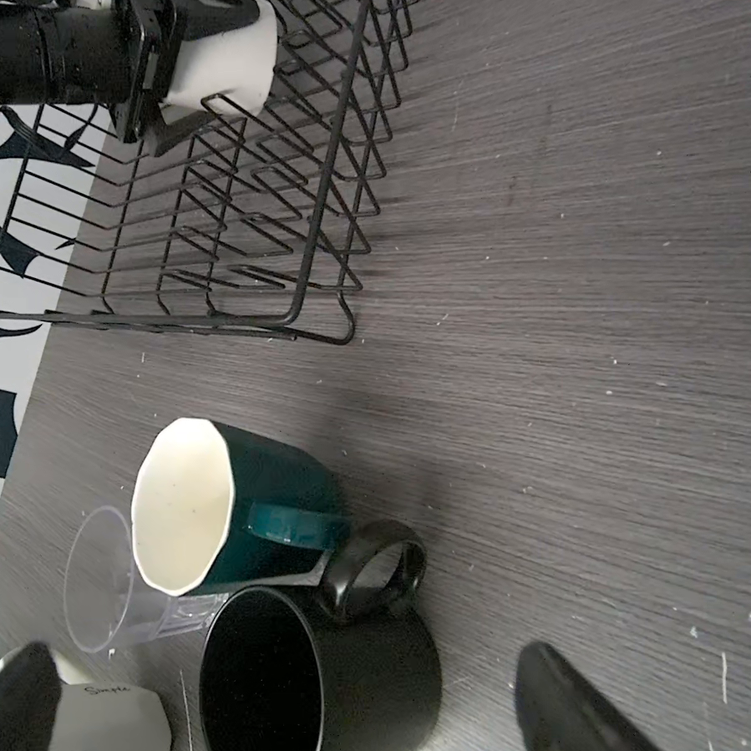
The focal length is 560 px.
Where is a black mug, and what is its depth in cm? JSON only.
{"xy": [321, 665], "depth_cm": 23.2}
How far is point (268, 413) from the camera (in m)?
0.427
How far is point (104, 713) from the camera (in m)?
0.370
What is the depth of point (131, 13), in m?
0.366
